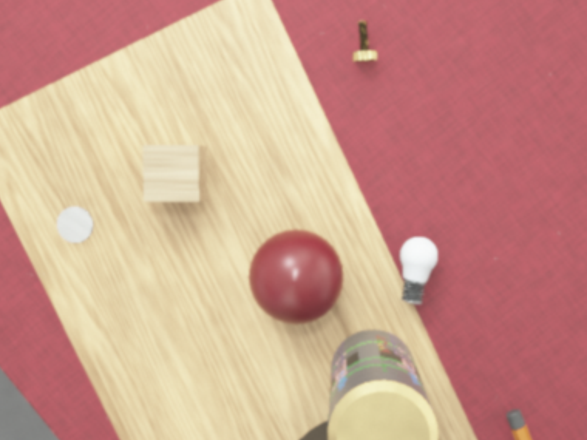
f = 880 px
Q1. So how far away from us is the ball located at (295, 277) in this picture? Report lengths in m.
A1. 0.495m.

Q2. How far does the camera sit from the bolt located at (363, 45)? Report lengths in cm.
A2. 53.1cm.

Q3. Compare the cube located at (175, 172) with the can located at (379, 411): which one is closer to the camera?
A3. The can.

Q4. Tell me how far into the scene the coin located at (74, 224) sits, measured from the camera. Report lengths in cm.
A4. 55.5cm.

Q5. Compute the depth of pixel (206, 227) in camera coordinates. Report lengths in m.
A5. 0.552m.

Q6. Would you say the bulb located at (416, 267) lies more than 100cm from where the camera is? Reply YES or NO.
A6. NO.

